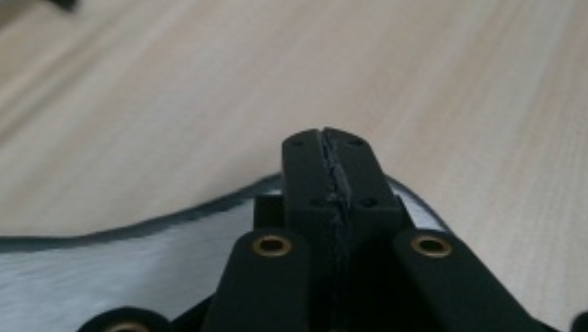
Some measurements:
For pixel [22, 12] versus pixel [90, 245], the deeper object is pixel [22, 12].
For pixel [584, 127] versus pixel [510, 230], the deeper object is pixel [584, 127].
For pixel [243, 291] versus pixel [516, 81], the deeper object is pixel [516, 81].
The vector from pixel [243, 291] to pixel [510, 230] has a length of 11.6cm.
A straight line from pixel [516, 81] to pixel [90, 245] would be 15.7cm long.
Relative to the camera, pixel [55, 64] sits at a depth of 14.7cm.
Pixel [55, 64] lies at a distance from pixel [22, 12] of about 2.5cm.
